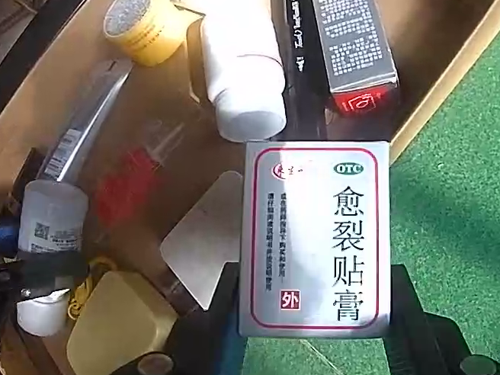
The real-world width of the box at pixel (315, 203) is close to three centimetres.
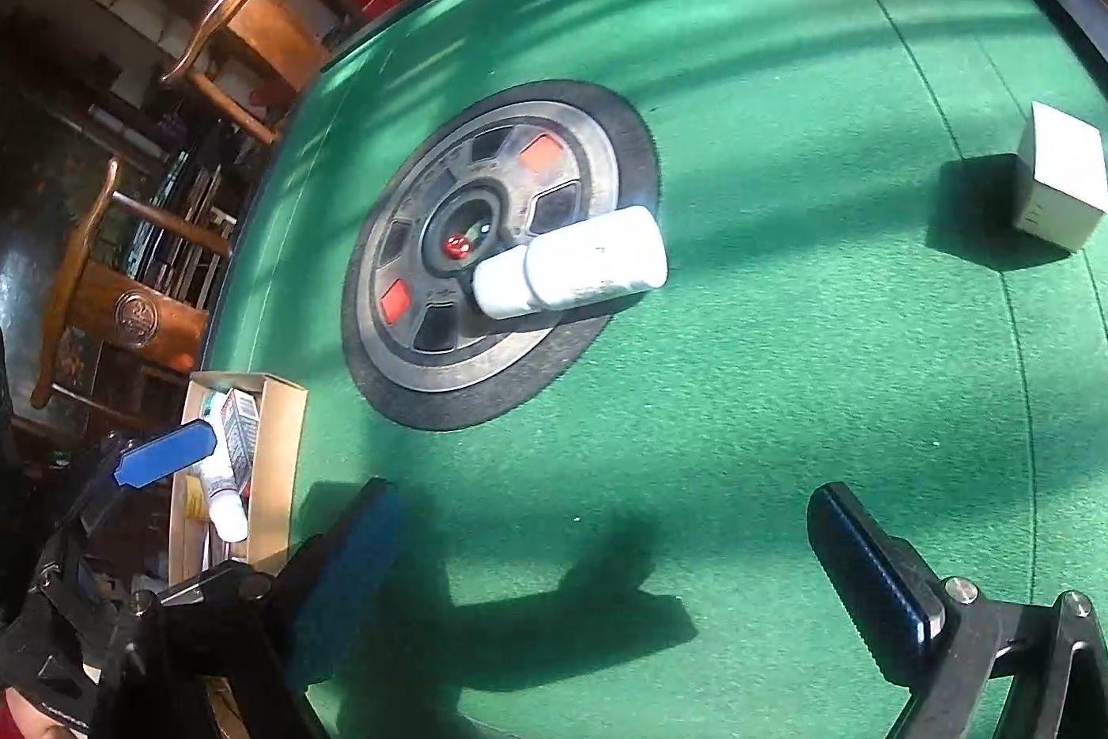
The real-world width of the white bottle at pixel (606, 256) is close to three centimetres.
